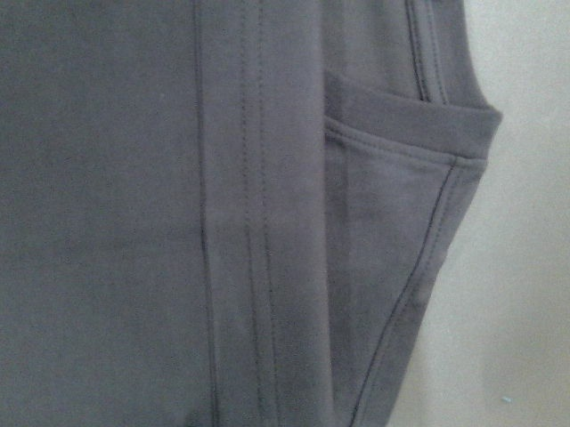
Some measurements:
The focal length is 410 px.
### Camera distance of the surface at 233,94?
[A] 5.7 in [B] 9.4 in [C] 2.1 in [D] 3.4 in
A

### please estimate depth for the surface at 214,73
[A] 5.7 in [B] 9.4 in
A

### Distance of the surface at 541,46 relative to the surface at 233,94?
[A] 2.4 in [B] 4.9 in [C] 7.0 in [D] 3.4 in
B

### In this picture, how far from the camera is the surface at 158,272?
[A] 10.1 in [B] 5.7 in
B

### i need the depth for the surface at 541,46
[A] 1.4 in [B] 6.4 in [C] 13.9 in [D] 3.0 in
B

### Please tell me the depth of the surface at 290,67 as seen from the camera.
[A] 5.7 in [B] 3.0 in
A

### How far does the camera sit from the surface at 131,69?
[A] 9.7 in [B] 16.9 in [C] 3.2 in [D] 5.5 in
D

